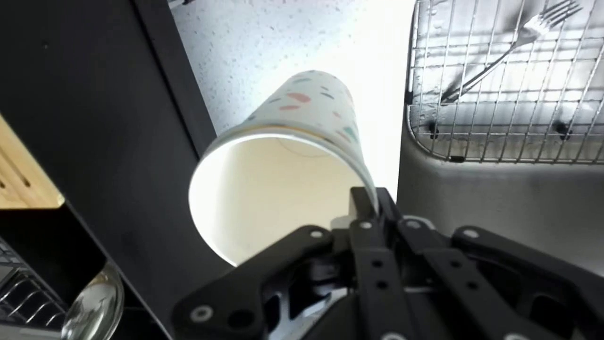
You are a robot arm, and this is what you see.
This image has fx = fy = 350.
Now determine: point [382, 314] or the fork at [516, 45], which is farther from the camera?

The fork at [516, 45]

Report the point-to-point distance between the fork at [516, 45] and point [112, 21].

17.7 inches

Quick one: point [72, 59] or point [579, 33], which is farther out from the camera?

Point [579, 33]

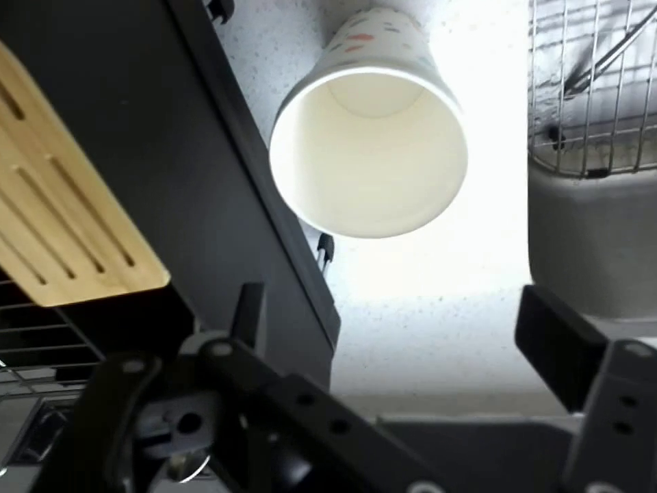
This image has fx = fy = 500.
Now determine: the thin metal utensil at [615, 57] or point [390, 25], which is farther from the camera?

The thin metal utensil at [615, 57]

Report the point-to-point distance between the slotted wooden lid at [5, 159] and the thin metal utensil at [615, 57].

20.1 inches

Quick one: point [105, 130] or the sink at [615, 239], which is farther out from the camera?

The sink at [615, 239]

